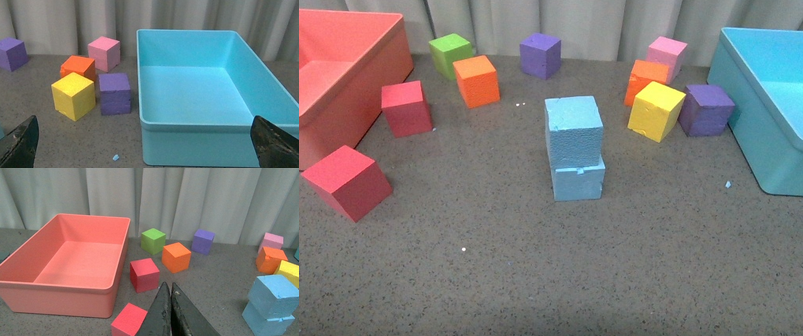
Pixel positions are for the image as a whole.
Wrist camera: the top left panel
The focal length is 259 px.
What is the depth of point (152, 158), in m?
0.398
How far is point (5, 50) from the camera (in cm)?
63.8
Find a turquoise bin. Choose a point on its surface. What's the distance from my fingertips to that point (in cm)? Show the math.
Where the fingertips would meet: at (138, 122), depth ≈ 10.0 cm
Turquoise bin: at (205, 129), depth ≈ 35.1 cm
Ahead = object depth - fingertip depth = 35.1 - 10.0 = 25.1 cm
Right of the fingertips ≈ 11.1 cm
Down from the fingertips ≈ 6.6 cm
Distance = √(ahead² + right² + down²) = √(25.1² + 11.1² + 6.6²) = 28.2 cm
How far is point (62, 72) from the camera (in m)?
0.561
